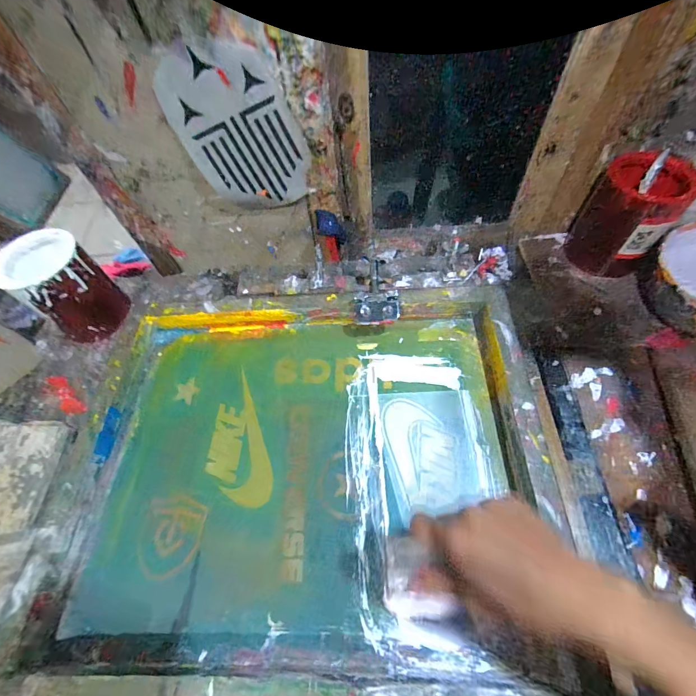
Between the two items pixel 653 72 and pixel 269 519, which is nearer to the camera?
pixel 269 519

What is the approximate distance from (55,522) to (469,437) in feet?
1.603

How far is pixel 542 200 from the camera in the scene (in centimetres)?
69.1

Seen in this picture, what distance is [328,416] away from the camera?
482 millimetres

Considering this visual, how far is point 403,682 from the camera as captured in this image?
0.307 m

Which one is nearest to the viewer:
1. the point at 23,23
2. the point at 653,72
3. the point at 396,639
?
the point at 396,639

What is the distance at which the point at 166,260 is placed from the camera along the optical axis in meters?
0.701

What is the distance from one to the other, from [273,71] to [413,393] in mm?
444

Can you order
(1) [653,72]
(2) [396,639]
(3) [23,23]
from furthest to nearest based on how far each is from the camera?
(1) [653,72] > (3) [23,23] > (2) [396,639]

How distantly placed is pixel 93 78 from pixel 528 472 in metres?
0.700

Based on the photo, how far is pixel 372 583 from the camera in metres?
0.379

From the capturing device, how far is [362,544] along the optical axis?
399mm

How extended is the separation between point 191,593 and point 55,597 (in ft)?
0.464

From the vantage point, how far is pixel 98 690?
31.2 centimetres

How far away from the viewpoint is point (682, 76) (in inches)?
17.94

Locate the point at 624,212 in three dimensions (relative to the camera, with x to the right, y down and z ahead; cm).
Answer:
(41.8, -20.5, 54.3)

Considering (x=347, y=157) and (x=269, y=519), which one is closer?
(x=269, y=519)

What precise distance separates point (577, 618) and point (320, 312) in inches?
16.58

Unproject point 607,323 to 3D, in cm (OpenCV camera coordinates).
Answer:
(38.1, -3.6, 52.7)

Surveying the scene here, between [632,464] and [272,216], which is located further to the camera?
[272,216]

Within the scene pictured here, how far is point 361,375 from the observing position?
50.8 cm

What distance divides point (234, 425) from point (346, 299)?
9.30 inches

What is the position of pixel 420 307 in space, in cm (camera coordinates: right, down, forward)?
(10.5, -5.9, 52.1)
